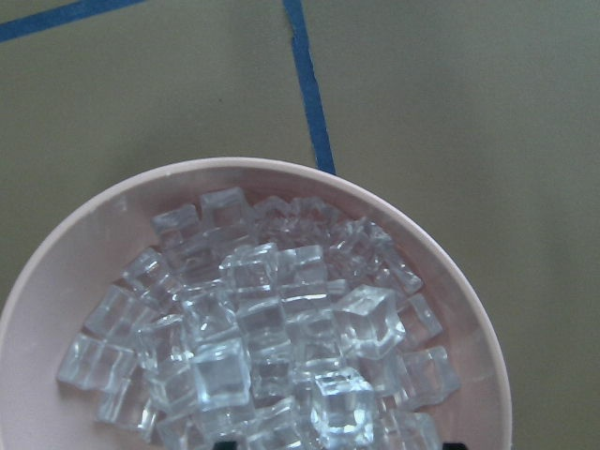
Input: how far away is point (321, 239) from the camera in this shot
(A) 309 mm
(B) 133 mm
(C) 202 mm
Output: C
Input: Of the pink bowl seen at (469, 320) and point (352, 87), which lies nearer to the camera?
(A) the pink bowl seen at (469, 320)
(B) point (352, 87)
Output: A
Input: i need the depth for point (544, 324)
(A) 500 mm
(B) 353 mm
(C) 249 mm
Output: C
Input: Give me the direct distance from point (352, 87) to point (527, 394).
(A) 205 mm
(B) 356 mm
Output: A
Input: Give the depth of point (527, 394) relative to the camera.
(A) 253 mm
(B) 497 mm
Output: A
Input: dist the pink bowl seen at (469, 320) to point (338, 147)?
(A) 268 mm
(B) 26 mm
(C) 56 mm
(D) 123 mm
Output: D
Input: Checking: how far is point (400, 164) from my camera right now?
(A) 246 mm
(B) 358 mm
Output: A
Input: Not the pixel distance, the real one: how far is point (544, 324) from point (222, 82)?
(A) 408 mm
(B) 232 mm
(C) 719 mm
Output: B
